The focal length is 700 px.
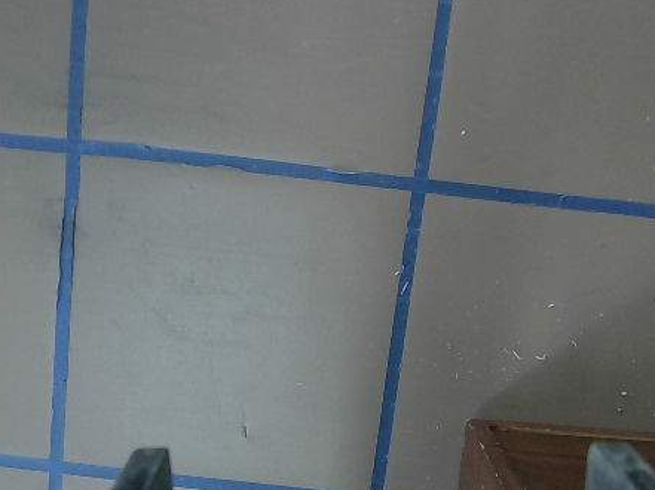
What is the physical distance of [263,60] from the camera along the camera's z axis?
18.53 inches

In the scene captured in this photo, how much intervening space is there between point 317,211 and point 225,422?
0.548 feet

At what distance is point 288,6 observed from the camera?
0.467 meters

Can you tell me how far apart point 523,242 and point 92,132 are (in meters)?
0.305

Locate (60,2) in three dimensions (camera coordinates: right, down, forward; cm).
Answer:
(-17.6, -16.0, 46.7)

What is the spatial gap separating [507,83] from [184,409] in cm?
31.9

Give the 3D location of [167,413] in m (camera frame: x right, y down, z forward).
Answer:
(-0.116, 0.122, 0.498)

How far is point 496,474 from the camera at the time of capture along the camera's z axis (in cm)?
41.1

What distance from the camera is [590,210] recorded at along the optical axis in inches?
18.91

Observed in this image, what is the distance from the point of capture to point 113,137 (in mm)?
477

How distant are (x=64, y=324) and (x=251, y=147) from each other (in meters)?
0.183

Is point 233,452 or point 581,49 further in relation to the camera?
point 233,452

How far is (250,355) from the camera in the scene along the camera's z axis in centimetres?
49.3

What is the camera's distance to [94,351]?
0.493 metres

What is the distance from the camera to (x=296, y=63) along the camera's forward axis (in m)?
0.471

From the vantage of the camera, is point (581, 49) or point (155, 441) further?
point (155, 441)

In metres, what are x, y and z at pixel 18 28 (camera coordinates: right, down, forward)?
(-0.205, -0.143, 0.469)

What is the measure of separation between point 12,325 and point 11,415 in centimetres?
6.7

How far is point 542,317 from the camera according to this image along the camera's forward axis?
48.9 cm

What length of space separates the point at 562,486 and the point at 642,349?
0.470 ft
